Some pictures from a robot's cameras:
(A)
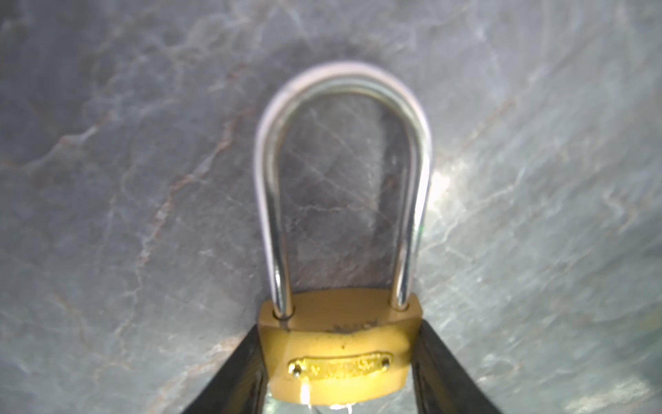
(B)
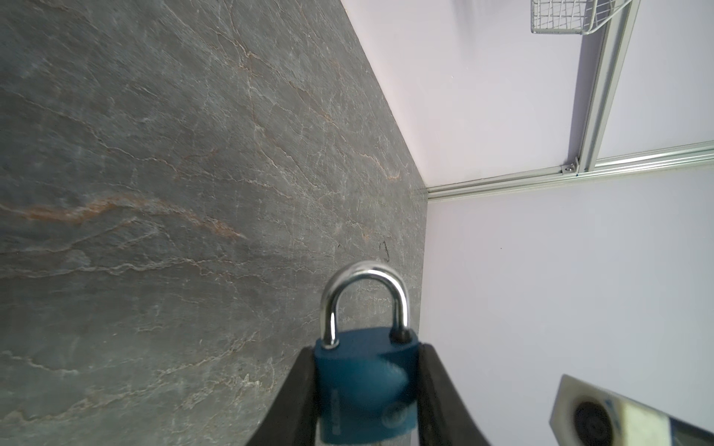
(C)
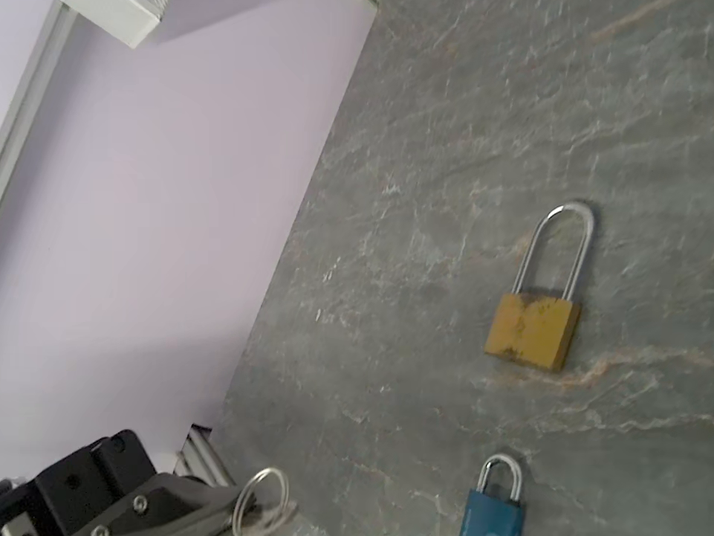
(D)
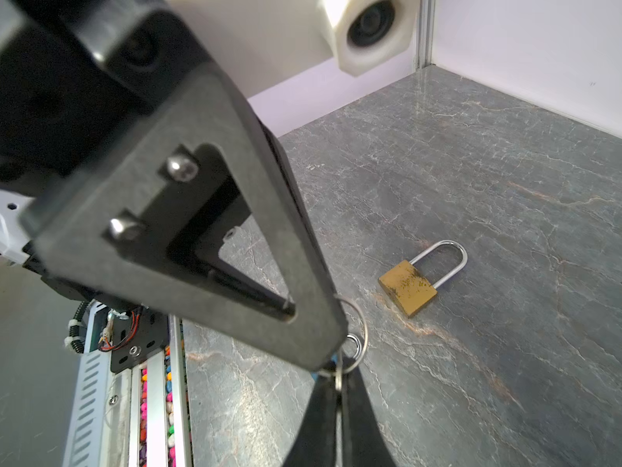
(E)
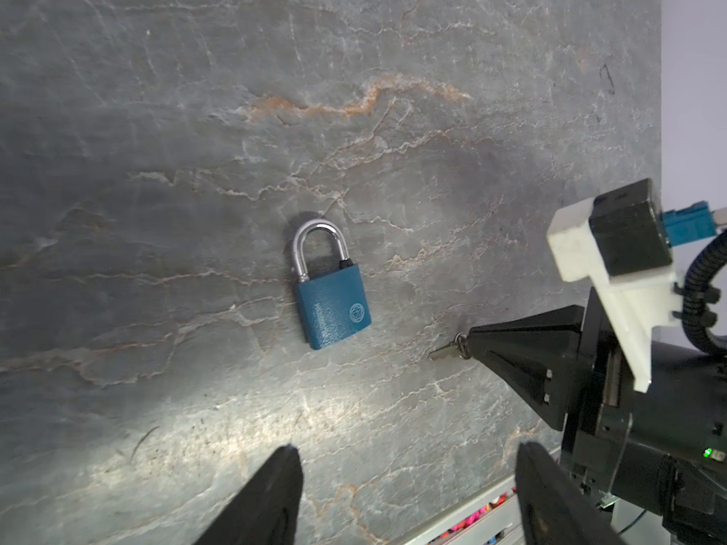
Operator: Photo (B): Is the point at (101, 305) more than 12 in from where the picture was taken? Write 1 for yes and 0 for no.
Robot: 0
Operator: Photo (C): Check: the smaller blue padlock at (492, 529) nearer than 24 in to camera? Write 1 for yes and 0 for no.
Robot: 1
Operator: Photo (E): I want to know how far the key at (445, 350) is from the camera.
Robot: around 9.7 in
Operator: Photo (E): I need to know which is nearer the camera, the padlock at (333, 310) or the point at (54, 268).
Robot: the point at (54, 268)
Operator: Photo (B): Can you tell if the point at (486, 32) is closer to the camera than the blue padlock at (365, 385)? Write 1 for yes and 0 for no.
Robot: 0
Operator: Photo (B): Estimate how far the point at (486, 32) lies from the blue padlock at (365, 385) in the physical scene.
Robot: around 22.2 in
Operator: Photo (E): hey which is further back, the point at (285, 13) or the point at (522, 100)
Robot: the point at (522, 100)
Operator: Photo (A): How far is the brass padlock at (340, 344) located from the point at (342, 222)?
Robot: around 1.4 in
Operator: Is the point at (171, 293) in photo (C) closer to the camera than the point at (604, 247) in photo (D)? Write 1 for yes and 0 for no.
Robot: 0
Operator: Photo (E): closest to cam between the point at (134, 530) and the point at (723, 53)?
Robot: the point at (134, 530)
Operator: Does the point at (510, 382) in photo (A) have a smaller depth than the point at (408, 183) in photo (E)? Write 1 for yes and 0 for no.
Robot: 1
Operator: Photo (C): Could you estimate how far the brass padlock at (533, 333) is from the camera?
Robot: around 14.1 in
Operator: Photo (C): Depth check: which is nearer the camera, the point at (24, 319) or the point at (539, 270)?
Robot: the point at (539, 270)
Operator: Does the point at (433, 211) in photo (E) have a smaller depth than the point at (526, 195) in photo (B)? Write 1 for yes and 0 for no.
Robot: 1
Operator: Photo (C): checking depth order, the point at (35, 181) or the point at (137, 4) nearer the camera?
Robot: the point at (137, 4)
